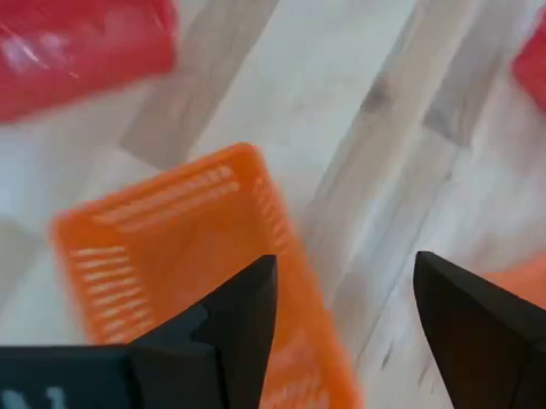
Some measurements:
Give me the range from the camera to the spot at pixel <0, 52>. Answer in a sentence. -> Measured from the camera, the spot at pixel <0, 52> is 26.4cm away.
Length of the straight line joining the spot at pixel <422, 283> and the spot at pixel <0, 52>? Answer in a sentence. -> In the real scene, the spot at pixel <422, 283> and the spot at pixel <0, 52> are separated by 30.6cm, point to point.
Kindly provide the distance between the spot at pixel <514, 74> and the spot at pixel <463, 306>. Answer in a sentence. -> Between the spot at pixel <514, 74> and the spot at pixel <463, 306>, the distance is 26.1cm.
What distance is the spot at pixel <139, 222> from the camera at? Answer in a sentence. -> In camera coordinates, the spot at pixel <139, 222> has a depth of 24.2cm.
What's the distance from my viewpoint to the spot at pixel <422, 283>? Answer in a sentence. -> The range from the camera to the spot at pixel <422, 283> is 9.5cm.
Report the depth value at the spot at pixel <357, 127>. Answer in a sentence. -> As far as I can tell, the spot at pixel <357, 127> is 25.9cm from the camera.
